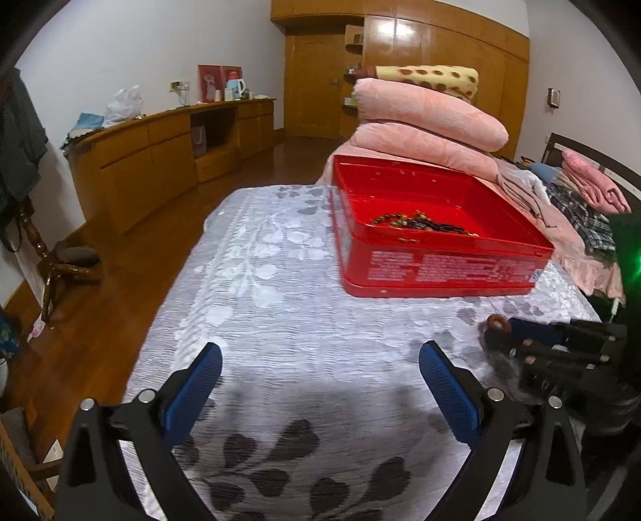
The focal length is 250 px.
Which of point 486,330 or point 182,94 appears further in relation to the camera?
point 182,94

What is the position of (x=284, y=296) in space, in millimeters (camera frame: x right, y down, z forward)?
(-30, 20, 204)

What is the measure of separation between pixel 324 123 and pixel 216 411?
12.933 ft

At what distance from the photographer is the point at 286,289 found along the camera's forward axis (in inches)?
8.26

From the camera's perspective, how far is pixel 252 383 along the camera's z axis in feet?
0.467

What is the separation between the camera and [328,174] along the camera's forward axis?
0.776m

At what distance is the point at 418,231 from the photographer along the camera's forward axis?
0.548 ft

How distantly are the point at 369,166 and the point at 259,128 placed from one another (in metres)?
2.323

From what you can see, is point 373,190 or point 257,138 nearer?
point 373,190

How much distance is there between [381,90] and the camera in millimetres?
713

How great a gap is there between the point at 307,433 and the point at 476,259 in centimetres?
18.7

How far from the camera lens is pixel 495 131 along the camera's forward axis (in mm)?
659

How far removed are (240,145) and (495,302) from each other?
228.6cm

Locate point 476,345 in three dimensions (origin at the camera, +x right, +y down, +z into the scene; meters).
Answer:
(0.130, 0.060, 0.170)

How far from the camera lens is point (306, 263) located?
0.240 meters

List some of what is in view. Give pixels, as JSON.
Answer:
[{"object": "brown wooden ring", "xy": [498, 322]}]

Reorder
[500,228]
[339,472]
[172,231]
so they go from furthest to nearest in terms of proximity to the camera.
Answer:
[172,231] → [500,228] → [339,472]

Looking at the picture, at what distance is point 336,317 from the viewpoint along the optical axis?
0.191m
